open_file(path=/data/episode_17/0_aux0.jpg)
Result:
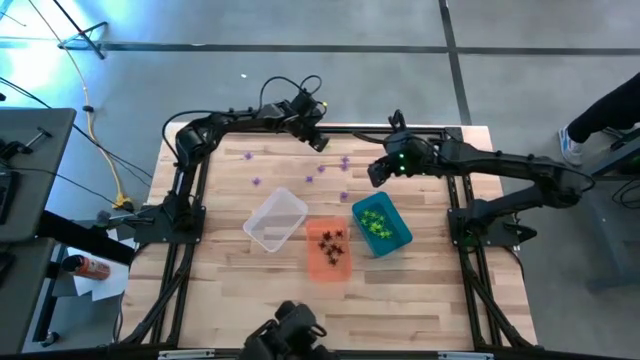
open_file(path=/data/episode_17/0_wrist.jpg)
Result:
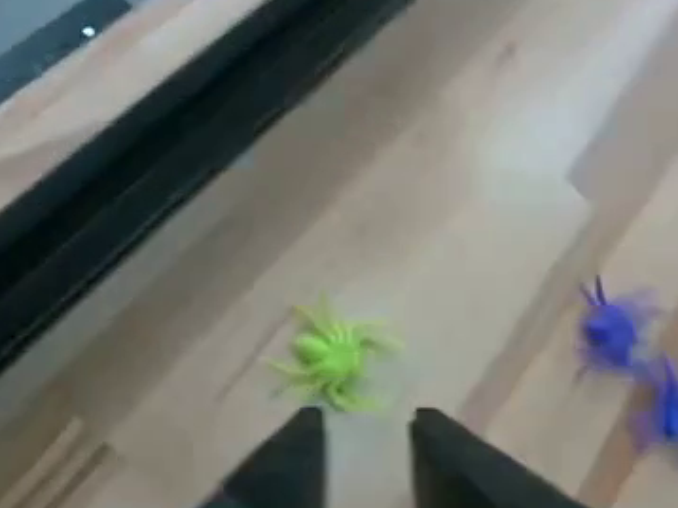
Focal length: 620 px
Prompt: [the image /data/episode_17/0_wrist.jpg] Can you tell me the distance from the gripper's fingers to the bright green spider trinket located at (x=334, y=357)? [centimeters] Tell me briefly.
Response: 4.6 centimetres from the fingertips.

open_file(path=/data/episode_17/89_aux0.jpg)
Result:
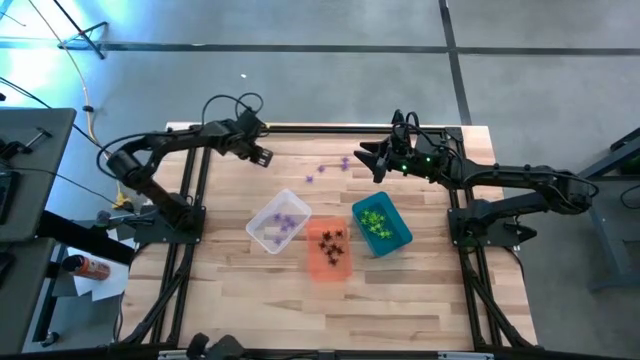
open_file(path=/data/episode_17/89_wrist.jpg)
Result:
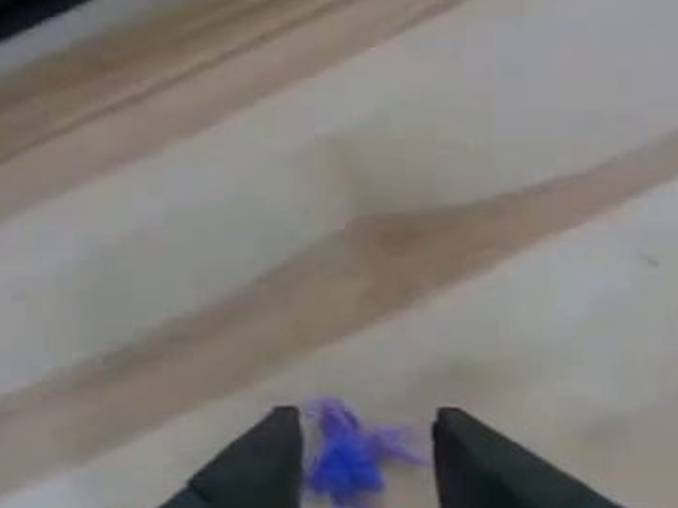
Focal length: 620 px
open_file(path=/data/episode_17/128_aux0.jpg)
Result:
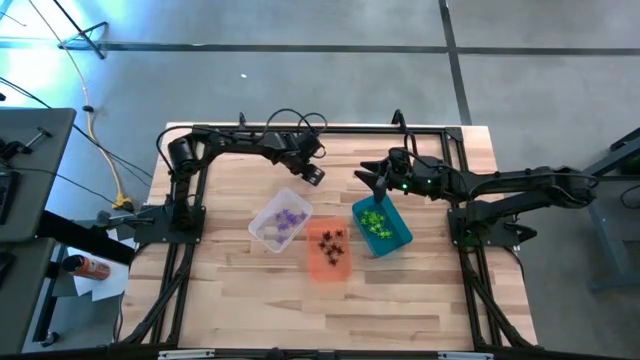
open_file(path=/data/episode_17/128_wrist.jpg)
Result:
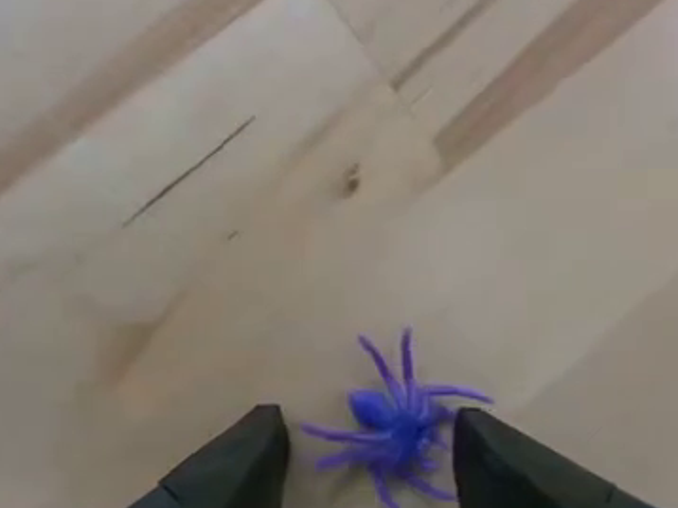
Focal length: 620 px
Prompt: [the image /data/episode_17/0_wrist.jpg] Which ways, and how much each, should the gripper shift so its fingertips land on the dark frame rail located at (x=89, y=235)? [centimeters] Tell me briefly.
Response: 5.9 centimetres left, 3.0 centimetres up and 3.3 centimetres forward, gripper frame.

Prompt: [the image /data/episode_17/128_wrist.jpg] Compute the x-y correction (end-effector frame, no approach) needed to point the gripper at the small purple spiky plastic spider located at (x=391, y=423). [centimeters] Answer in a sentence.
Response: Go 0.3 centimetres right and 0.3 centimetres up.

